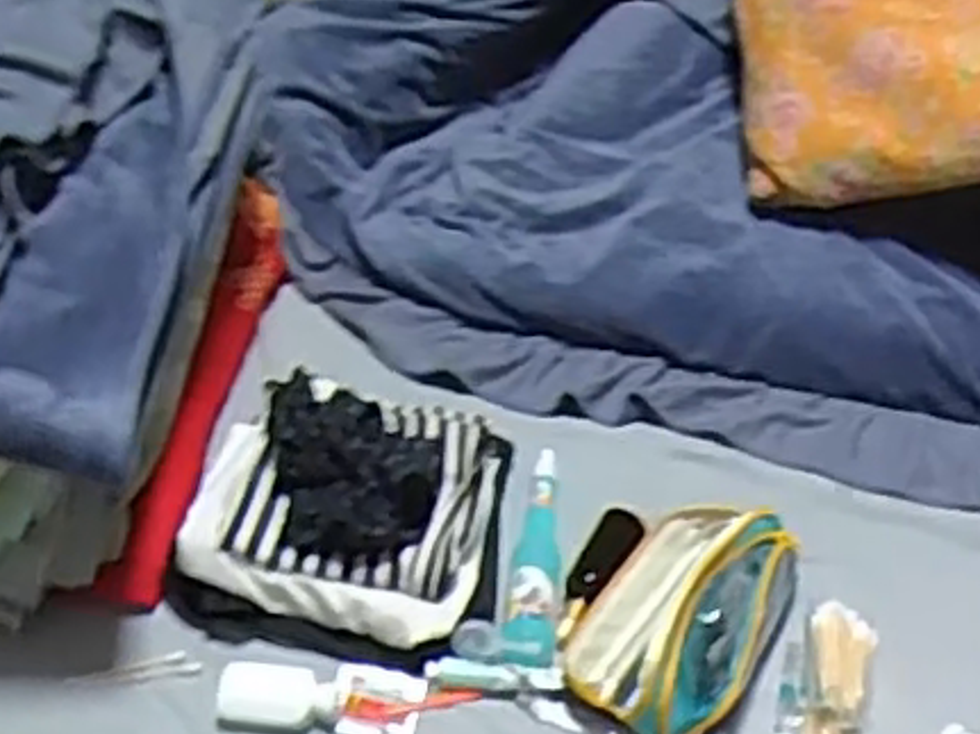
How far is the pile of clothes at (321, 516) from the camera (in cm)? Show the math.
Endpoints: (178, 529), (496, 580)
Physical span ≈ 26.5 cm
Apparent span = √((496 - 178)² + (580 - 529)²) = 322 px
Focal length ≈ 1350 px
Depth = focal length × physical span / apparent span = 1350 × 26.5 / 322 = 111.1 cm
